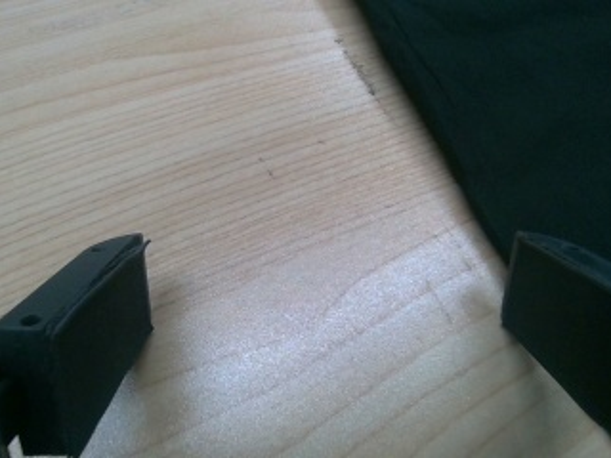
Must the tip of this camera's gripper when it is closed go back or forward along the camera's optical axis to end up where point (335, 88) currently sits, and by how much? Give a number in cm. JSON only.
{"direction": "forward", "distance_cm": 2.4}

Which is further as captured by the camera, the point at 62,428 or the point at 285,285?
the point at 285,285

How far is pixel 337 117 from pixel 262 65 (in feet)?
0.11

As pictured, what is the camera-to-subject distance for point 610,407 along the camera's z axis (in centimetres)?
6.9

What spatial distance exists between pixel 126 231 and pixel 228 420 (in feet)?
0.18

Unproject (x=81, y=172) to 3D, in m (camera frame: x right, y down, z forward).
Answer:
(-0.067, -0.017, 0.119)

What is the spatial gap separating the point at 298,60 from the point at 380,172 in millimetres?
53

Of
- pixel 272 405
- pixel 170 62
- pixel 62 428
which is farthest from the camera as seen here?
pixel 170 62

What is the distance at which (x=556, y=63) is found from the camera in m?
0.14

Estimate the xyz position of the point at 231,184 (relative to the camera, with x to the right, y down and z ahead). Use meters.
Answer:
(-0.021, -0.013, 0.119)

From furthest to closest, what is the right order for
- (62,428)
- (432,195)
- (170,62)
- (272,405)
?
(170,62) → (432,195) → (272,405) → (62,428)

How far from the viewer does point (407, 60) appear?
0.14m

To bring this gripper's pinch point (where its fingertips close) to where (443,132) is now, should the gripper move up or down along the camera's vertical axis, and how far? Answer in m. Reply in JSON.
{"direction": "up", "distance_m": 0.037}

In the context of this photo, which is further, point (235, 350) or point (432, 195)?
point (432, 195)

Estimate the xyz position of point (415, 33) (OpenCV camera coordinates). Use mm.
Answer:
(39, -70, 149)

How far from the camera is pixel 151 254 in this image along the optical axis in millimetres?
108

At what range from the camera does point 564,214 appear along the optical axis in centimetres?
10.4

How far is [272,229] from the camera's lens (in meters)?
0.11

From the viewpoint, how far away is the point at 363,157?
125mm

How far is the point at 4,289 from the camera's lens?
10.2cm

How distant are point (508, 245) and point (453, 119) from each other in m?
0.04

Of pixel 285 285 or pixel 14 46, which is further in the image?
pixel 14 46

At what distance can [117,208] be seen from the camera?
0.374ft

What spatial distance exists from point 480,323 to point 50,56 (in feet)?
0.53

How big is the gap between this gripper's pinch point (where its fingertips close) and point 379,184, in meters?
0.03

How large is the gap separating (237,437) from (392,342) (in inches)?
1.62

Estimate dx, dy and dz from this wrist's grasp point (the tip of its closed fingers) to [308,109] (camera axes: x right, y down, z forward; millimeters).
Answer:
(-2, -46, 19)
